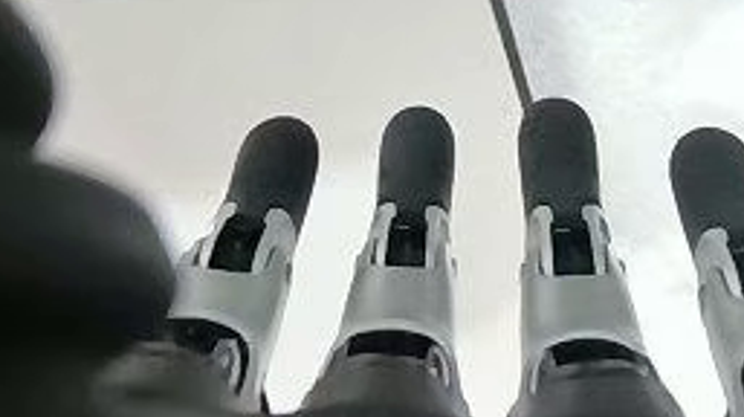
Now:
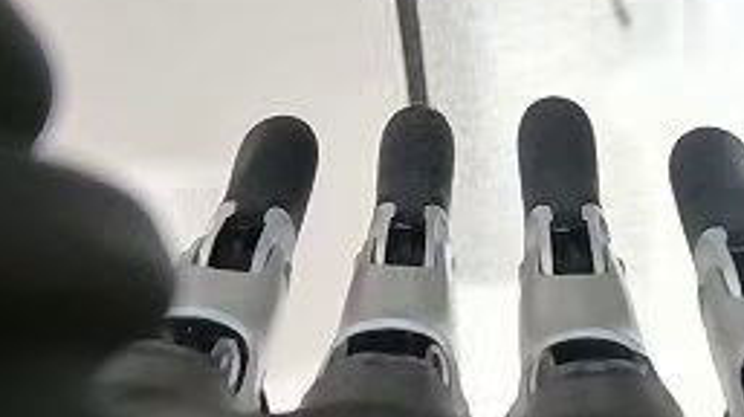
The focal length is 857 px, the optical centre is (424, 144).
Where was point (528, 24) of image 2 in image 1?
[617, 4]
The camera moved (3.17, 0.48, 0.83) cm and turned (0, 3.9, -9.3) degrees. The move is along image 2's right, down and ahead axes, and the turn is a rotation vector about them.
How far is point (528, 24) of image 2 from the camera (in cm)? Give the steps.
Match in image 1: (617, 4)
Lens distortion: small
With the camera's turn undone = (617, 4) rotated by (0, -3.9, 9.3) degrees = (576, 34)
Shift in x = 576 - 528 = 48 px
Pixels from centre = 576 - 424 = 152 px
Depth = (focal length * move right - pixels from centre * move ahead) / shift = (857 * 3.17 - 152 * 0.83) / 48 = (2716.69 - 126.16) / 48 = 2590.53 / 48 = 54.0 cm
